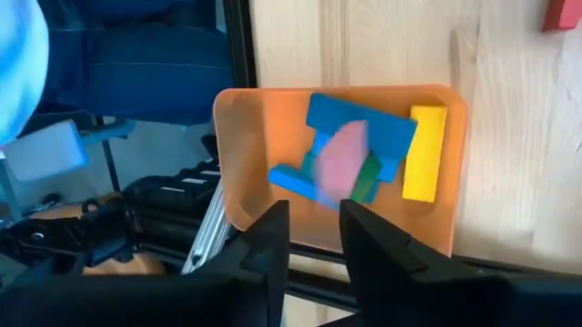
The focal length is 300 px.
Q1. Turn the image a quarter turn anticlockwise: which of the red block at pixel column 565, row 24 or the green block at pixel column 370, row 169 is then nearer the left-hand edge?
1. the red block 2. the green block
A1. 1

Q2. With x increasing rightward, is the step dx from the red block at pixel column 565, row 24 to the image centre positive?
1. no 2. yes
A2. 1

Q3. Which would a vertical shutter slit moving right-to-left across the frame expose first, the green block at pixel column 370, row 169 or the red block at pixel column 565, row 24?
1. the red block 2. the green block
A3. 1

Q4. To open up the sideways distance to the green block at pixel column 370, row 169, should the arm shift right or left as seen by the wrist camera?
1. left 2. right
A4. 1

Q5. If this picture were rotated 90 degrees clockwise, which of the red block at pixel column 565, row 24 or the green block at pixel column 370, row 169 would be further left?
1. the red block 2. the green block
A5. 2

